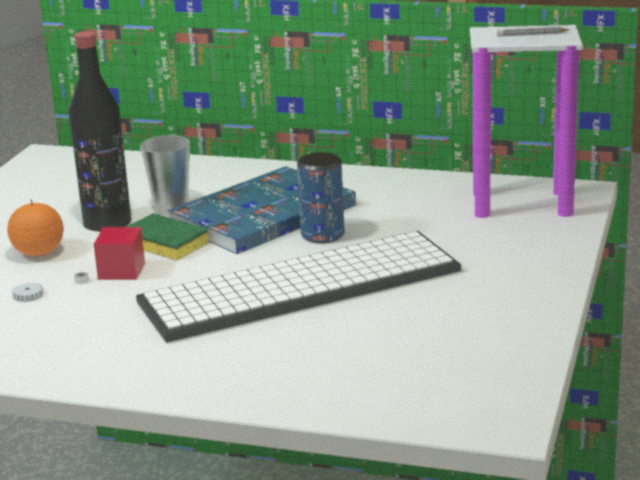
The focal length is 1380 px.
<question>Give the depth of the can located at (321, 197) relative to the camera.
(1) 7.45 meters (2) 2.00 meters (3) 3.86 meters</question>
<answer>(2) 2.00 meters</answer>
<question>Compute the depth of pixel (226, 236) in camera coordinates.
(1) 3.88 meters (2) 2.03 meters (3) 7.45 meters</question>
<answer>(2) 2.03 meters</answer>
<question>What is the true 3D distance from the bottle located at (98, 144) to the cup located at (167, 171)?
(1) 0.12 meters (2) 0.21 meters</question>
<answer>(1) 0.12 meters</answer>
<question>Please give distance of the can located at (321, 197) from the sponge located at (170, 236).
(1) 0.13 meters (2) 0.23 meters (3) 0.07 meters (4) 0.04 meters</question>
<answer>(2) 0.23 meters</answer>
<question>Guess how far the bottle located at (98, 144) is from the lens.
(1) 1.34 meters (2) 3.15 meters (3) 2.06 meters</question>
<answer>(3) 2.06 meters</answer>
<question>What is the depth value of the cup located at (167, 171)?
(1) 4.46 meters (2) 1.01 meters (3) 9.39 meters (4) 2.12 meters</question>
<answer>(4) 2.12 meters</answer>
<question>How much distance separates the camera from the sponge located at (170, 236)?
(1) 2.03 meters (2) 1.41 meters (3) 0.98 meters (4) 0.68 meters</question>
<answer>(1) 2.03 meters</answer>
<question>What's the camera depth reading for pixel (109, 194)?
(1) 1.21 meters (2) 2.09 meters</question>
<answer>(2) 2.09 meters</answer>
